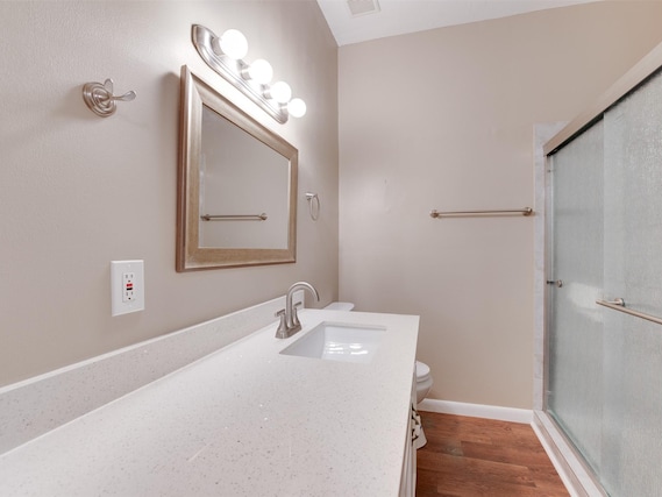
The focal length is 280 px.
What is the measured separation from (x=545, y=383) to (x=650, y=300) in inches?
39.0

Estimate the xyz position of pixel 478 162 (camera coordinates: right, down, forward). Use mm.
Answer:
(952, -551, 1737)

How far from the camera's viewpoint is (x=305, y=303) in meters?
1.57

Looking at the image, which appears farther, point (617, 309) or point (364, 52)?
point (364, 52)

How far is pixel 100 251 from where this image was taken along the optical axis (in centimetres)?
60

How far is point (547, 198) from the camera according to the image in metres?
1.61

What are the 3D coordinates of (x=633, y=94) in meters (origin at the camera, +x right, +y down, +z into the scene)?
(1.12, -0.57, 0.97)

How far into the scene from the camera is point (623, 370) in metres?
1.01

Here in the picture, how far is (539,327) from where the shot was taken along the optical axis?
163 centimetres

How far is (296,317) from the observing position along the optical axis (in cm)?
110

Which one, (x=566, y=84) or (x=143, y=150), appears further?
(x=566, y=84)

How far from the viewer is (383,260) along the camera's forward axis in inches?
76.4

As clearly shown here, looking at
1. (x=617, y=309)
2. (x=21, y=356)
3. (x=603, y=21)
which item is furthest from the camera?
(x=603, y=21)

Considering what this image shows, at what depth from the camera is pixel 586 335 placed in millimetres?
1255

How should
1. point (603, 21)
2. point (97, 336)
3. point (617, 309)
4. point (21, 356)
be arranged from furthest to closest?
1. point (603, 21)
2. point (617, 309)
3. point (97, 336)
4. point (21, 356)

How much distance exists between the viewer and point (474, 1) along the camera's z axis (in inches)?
63.5

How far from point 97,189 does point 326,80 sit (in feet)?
5.41

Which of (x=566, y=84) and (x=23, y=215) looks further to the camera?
(x=566, y=84)

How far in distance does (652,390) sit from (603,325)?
11.8 inches

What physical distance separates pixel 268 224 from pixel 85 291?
68 cm

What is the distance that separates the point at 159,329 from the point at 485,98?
2104 millimetres

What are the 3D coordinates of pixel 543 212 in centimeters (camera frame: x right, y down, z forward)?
(129, -22, 161)

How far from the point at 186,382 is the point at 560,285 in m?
1.84
